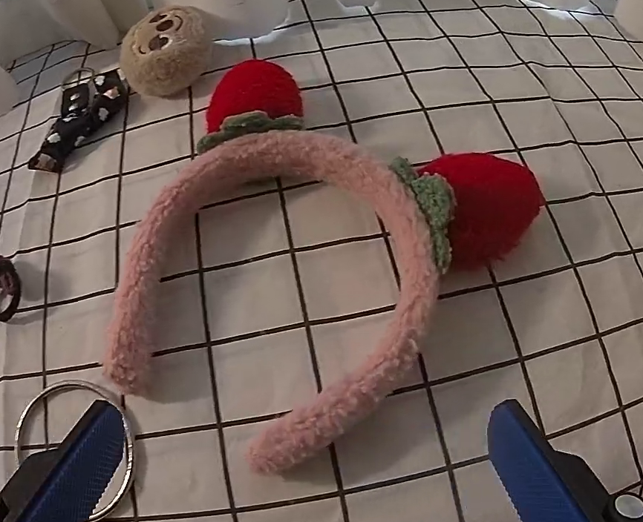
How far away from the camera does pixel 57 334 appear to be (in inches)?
8.30

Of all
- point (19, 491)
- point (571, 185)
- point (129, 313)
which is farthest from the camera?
point (571, 185)

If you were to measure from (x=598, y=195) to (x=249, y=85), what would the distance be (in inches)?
8.20

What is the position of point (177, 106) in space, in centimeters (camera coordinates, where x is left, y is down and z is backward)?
(9.4, -10.3, -28.1)

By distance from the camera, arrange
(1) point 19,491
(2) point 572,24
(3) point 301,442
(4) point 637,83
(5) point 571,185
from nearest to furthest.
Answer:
(1) point 19,491
(3) point 301,442
(5) point 571,185
(4) point 637,83
(2) point 572,24

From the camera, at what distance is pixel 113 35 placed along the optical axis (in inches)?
12.56

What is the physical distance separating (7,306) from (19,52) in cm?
29.3

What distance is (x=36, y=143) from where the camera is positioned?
27.9cm

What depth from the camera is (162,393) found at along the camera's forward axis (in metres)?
0.196

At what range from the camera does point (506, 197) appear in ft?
0.643

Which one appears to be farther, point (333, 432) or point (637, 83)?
point (637, 83)

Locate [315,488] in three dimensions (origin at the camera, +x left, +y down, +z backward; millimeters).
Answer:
(2, 94, -174)

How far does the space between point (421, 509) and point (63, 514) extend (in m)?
0.144

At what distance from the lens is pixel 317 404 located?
0.169 metres

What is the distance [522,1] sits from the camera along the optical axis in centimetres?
32.7

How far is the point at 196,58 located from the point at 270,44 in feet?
0.214

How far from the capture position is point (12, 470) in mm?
176

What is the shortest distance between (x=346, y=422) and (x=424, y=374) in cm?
4.7

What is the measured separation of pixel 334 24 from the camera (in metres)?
0.314

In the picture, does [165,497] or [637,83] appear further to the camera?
[637,83]

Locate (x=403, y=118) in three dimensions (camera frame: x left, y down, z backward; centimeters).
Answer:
(-4.9, -8.6, -26.3)

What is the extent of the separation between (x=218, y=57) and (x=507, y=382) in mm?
279

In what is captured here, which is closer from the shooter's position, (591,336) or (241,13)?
(591,336)
